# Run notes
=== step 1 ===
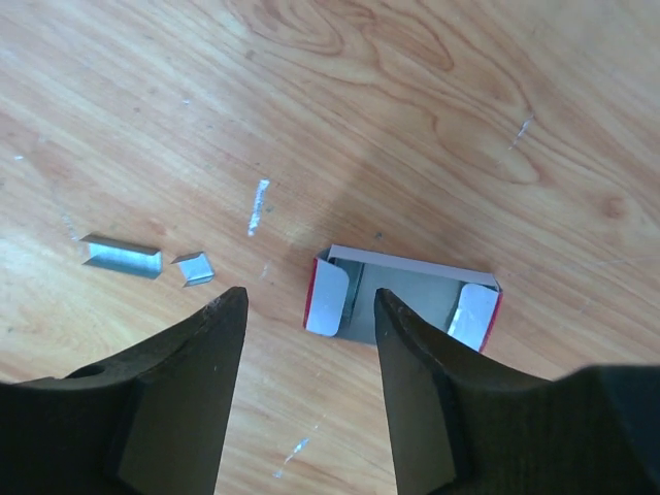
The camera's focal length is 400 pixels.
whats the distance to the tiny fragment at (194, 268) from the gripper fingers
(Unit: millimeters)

63 millimeters

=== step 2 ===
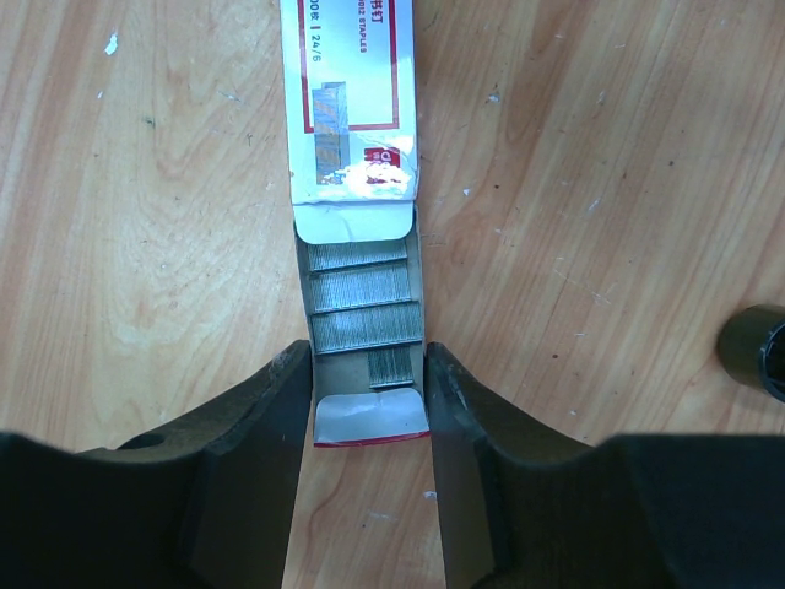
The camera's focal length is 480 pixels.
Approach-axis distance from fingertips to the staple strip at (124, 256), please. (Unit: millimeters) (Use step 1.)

33 millimeters

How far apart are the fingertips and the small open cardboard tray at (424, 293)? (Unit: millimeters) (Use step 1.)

50 millimeters

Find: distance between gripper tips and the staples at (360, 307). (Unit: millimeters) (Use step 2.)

15 millimeters

